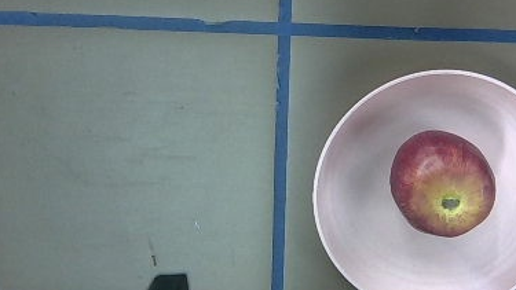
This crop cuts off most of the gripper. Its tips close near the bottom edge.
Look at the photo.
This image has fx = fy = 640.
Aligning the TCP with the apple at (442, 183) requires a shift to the right.
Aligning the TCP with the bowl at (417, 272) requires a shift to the right.
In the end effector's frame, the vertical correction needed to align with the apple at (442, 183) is 5.3 cm down.
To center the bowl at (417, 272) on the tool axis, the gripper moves 4.7 cm right and 14.7 cm down.
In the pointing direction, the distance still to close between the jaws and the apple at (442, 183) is 27.3 cm.
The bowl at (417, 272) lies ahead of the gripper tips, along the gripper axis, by 34.0 cm.
